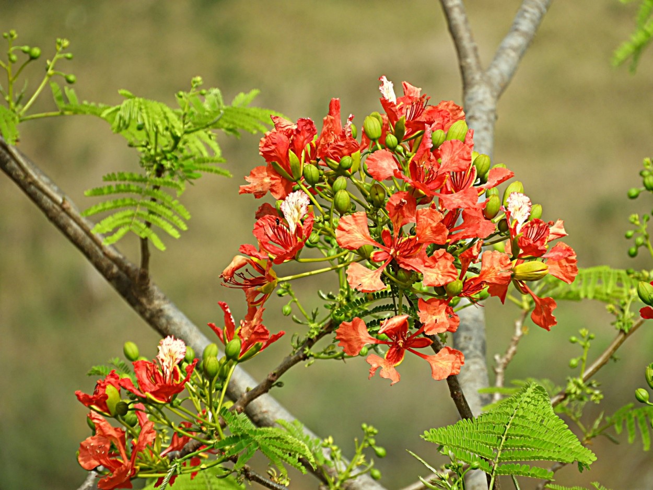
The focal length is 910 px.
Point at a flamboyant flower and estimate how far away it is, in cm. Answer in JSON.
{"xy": [397, 347], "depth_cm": 69.7}
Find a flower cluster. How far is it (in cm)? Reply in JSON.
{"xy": [396, 225], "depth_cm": 67.8}
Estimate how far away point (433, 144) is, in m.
0.712
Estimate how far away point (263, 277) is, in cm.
74.1
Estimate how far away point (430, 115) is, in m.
0.729
